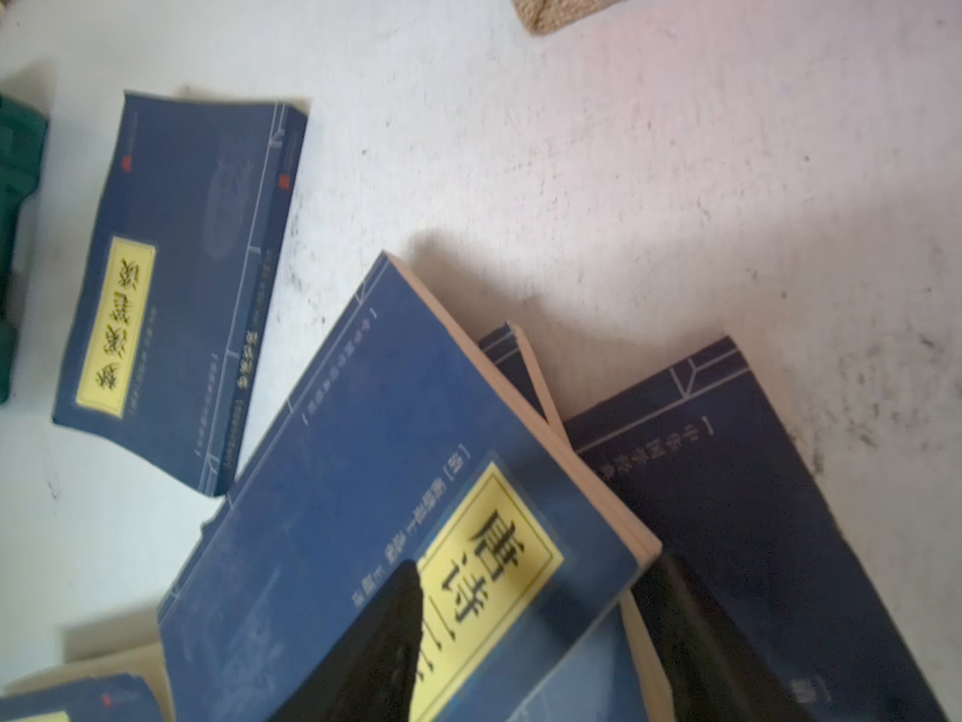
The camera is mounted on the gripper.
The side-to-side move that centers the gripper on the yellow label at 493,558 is 10 mm left.
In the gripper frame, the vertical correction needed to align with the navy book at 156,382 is 27 mm down.
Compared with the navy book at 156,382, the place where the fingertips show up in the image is lower.
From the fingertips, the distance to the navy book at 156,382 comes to 254 mm.
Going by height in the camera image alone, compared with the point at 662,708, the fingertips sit higher.
